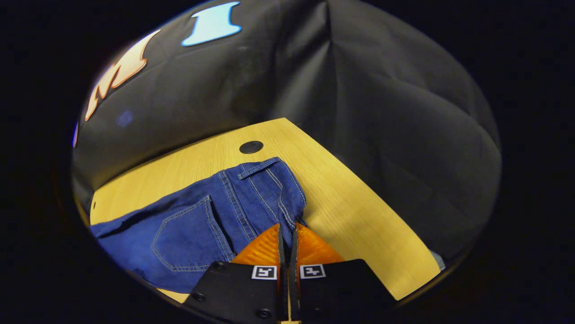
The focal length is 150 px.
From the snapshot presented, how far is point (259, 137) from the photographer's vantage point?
0.357m

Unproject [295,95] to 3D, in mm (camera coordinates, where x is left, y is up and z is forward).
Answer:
(-25, 265, 428)

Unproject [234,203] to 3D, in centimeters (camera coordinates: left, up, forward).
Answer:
(7.1, -5.7, 17.5)

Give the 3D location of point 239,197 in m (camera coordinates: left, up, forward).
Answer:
(0.066, -0.049, 0.184)

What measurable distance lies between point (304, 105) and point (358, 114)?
224mm

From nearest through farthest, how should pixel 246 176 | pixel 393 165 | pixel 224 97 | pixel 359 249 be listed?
pixel 359 249 < pixel 246 176 < pixel 224 97 < pixel 393 165

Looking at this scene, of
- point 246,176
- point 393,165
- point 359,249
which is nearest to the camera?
point 359,249

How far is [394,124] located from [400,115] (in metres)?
0.052

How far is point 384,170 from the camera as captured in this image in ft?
1.624

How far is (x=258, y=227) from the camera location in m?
0.145

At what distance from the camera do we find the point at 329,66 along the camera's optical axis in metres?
0.391

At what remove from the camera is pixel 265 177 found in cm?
21.1

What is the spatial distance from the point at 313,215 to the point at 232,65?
1.415 ft

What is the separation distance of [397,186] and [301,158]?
47.5 cm

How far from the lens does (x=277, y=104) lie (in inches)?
16.69

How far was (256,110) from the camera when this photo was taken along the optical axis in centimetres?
40.8

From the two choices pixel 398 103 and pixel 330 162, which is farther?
pixel 398 103

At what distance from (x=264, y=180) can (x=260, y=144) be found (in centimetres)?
14.2

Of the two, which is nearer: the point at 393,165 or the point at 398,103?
the point at 398,103

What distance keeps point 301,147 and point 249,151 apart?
0.369ft

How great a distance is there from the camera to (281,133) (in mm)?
361

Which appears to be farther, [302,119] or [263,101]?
[302,119]

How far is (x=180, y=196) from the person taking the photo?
183mm
